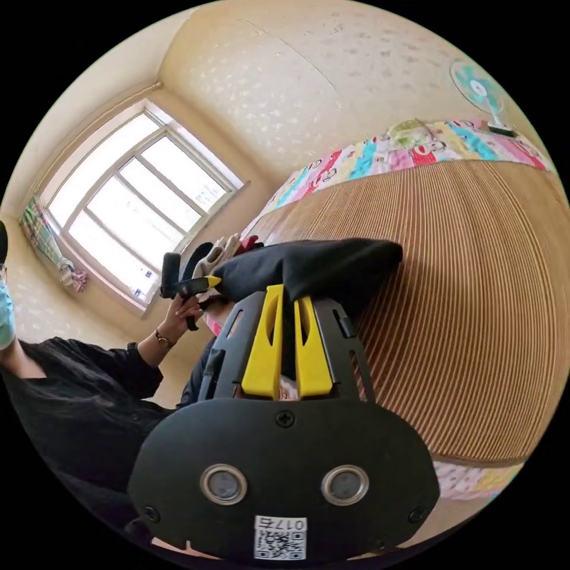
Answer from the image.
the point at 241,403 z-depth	0.049 meters
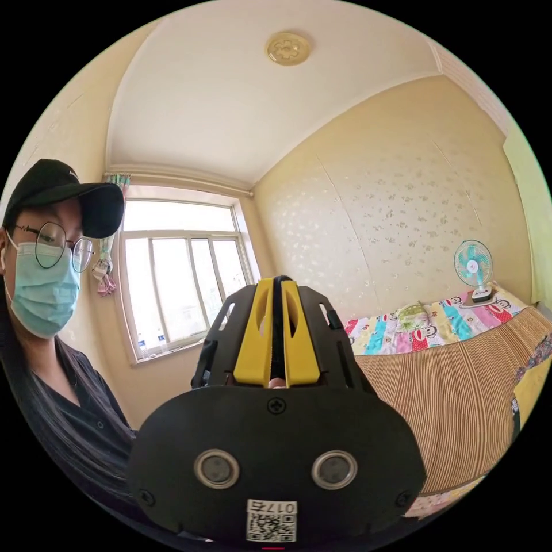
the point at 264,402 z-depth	0.046 meters
